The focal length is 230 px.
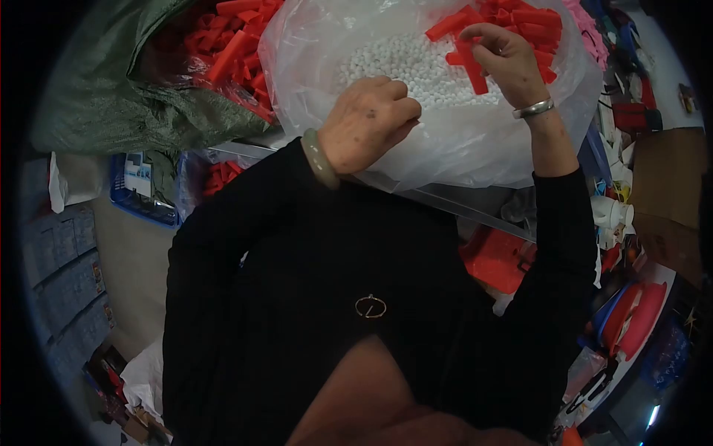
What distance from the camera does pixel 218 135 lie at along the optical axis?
0.856ft

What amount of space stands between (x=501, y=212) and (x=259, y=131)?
0.475 m

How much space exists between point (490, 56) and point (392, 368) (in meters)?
0.318

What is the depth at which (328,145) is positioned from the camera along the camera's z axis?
205 millimetres

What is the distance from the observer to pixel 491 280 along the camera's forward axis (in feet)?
2.192

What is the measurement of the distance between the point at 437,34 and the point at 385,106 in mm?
222

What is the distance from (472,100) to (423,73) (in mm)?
96

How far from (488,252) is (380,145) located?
59.2 centimetres

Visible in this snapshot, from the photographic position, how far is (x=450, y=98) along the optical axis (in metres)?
0.331

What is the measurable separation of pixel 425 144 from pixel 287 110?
0.608 feet

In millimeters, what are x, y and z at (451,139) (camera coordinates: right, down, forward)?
(113, -112, 280)

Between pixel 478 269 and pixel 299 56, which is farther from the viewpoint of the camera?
pixel 478 269

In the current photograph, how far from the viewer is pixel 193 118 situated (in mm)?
221

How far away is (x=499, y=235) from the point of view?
631mm

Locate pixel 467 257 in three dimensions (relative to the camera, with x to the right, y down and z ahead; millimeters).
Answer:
(307, 108, 658)

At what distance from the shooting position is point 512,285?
2.195 feet

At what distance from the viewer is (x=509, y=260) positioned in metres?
0.650

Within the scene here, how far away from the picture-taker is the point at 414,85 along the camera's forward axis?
1.082 feet

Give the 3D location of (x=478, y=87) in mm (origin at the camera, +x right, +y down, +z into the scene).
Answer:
(153, -187, 250)
